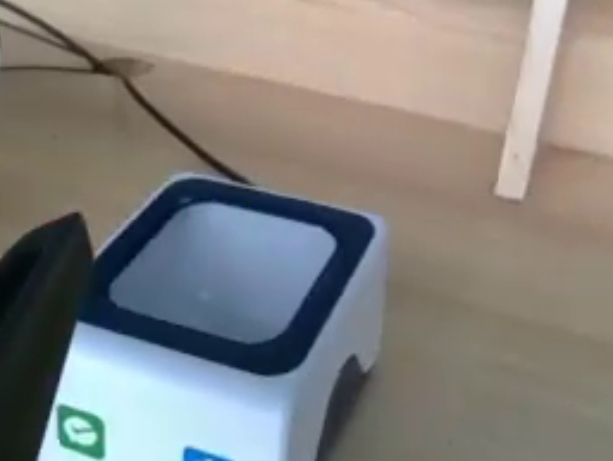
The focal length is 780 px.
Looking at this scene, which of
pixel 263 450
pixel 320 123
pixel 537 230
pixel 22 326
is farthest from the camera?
pixel 320 123

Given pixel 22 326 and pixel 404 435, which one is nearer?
pixel 22 326

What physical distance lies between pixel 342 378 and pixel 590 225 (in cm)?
23.1

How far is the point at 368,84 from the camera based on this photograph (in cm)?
58.7

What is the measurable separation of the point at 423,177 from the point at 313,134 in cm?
9.1

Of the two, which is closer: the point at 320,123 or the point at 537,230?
the point at 537,230

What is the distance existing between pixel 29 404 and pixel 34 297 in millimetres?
13

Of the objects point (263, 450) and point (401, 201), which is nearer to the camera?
point (263, 450)

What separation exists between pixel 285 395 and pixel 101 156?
0.30 m

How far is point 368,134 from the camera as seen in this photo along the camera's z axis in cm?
54.2

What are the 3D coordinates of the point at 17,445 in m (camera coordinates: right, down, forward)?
(-0.033, 0.025, 0.091)

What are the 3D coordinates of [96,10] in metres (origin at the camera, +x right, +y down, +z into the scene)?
(-0.174, -0.182, 0.672)

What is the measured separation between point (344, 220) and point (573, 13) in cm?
28.6

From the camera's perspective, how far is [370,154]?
20.29 inches

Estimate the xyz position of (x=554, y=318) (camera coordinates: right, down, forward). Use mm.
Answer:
(116, 42, 362)

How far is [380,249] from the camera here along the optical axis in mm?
291

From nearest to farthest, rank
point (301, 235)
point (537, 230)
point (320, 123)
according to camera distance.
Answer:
1. point (301, 235)
2. point (537, 230)
3. point (320, 123)

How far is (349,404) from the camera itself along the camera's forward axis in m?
0.30

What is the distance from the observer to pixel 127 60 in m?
0.64

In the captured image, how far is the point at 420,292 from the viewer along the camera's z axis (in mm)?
378

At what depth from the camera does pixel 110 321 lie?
25.4cm

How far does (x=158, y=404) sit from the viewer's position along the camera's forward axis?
238mm

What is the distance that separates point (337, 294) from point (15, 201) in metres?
0.25
